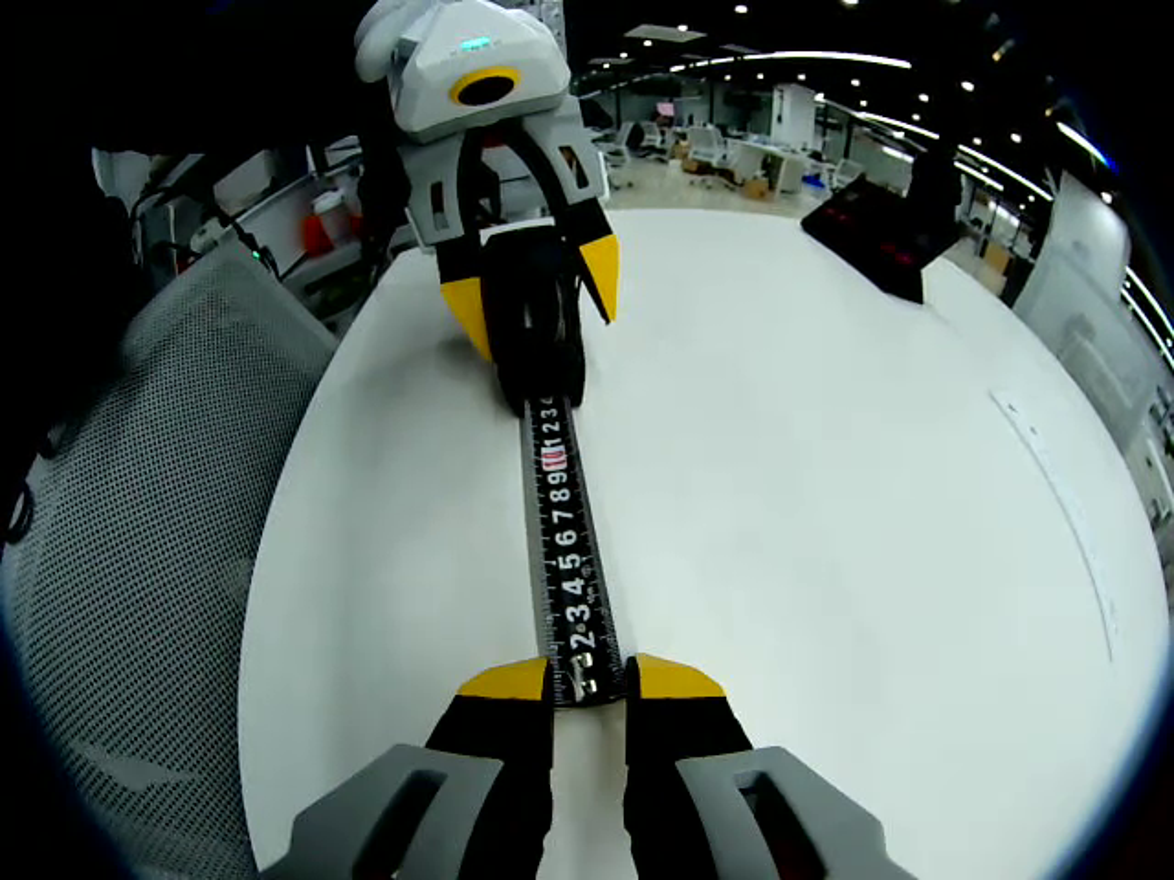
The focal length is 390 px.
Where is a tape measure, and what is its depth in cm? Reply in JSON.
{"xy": [576, 631], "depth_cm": 11.8}
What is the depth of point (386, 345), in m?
0.257
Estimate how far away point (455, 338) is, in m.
0.252
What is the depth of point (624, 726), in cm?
10.7
